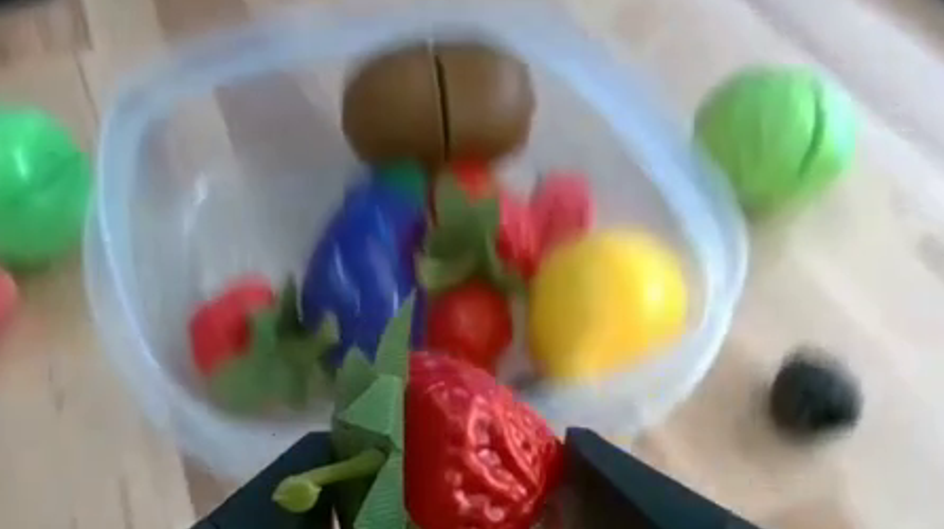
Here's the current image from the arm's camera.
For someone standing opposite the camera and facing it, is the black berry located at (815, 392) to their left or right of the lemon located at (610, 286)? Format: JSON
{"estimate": "left"}

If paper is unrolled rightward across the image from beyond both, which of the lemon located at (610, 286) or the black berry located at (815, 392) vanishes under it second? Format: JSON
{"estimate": "the black berry"}

